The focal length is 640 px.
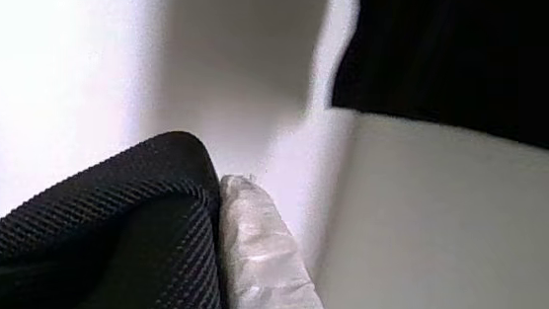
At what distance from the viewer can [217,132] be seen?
60.7cm

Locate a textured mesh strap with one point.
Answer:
[140, 251]

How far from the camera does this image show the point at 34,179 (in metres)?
0.51

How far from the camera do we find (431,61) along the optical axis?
0.45 m

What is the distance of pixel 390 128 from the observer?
692 millimetres

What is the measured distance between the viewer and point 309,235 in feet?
2.34

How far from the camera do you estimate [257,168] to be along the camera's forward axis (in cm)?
64.4
